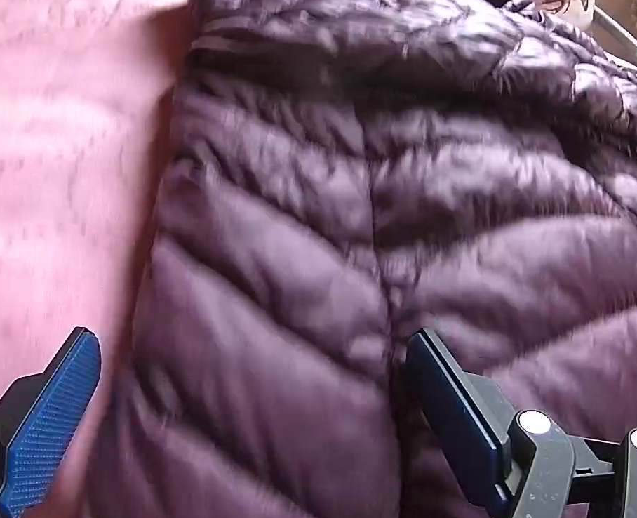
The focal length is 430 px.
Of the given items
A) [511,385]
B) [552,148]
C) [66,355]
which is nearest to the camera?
[66,355]

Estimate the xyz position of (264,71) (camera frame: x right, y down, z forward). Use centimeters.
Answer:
(-2.4, -8.9, 19.0)

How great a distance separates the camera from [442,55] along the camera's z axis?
199 millimetres

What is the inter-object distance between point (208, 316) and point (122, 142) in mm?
116

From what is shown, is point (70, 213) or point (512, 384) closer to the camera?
point (512, 384)

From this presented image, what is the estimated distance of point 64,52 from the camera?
0.736 ft

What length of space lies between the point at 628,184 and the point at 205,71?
0.249 metres

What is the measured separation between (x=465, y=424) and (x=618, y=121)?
0.264m

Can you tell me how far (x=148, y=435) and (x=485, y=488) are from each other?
0.079 metres

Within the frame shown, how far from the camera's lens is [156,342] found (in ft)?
0.361

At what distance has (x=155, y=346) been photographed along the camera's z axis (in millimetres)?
109

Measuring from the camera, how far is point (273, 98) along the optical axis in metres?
0.182

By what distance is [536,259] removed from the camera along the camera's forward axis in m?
0.149

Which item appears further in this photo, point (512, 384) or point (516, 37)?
point (516, 37)

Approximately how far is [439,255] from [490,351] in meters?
0.039

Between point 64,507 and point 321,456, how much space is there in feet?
0.235

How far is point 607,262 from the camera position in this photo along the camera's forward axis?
0.497ft

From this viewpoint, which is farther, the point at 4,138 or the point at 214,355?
the point at 4,138

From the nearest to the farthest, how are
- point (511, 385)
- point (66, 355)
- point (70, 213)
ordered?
point (66, 355) → point (511, 385) → point (70, 213)

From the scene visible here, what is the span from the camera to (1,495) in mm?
52

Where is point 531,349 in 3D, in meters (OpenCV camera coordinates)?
(0.069, 0.030, 0.126)

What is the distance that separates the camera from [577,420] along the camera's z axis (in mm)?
109

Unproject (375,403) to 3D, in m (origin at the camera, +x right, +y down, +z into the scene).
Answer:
(0.016, 0.040, 0.113)
